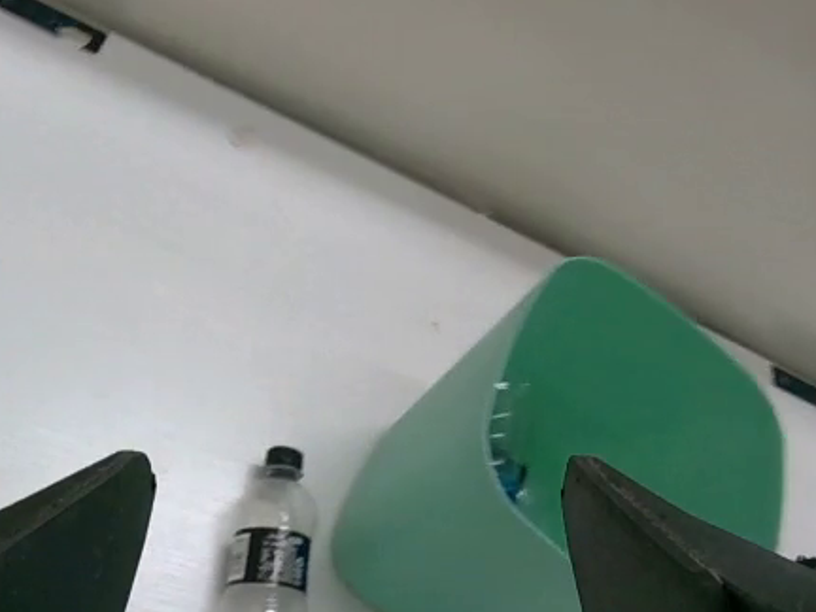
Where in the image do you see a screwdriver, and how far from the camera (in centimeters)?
screwdriver not found
Give a pixel on the dark-labelled bottle, and its distance along the optical axis in centimeters.
(265,558), 51.6 centimeters
Locate the bin with one point.
(452,529)
